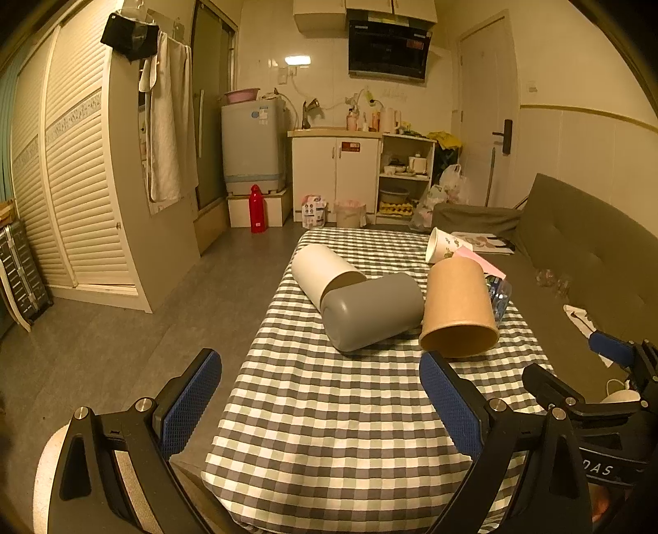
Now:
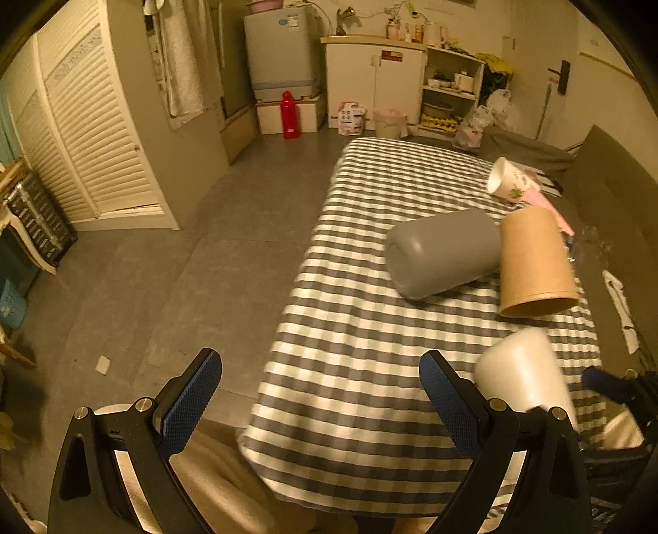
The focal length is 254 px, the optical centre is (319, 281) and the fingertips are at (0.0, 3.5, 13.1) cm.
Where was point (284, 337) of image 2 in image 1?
[240, 385]
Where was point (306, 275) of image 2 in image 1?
[260, 339]
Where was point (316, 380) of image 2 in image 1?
[265, 417]
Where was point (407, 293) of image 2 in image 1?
[341, 347]
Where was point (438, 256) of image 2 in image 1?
[365, 313]
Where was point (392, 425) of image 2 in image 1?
[333, 451]
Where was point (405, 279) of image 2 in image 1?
[338, 335]
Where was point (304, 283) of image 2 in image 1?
[257, 345]
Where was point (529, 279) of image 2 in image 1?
[441, 312]
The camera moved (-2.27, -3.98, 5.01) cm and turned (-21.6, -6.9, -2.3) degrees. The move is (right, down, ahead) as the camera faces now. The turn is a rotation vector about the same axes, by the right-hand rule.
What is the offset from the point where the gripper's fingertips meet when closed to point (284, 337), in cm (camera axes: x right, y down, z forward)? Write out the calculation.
In image 1: (240, 385)
Lens distortion: too large to triangulate
Depth by eye: about 21.1 cm
Right of the camera = (x - centre x) * depth / focal length = (284 - 319) * 21.1 / 254 = -2.9 cm
Down from the camera = (y - centre y) * depth / focal length = (337 - 281) * 21.1 / 254 = 4.7 cm
From the fingertips = (right, down, depth) - fingertips = (-2.9, 4.7, 21.1) - (0.0, 3.5, 13.1) = (-2.9, 1.2, 8.0) cm
Between the fingers? no
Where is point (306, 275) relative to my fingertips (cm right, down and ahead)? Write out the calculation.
In image 1: (260, 339)
Lens distortion: too large to triangulate
Depth by eye: about 25.0 cm
Right of the camera = (x - centre x) * depth / focal length = (306 - 319) * 25.0 / 254 = -1.3 cm
Down from the camera = (y - centre y) * depth / focal length = (275 - 281) * 25.0 / 254 = -0.6 cm
From the fingertips = (right, down, depth) - fingertips = (-1.3, -0.6, 25.0) - (0.0, 3.5, 13.1) = (-1.3, -4.1, 11.9) cm
Between the fingers? no
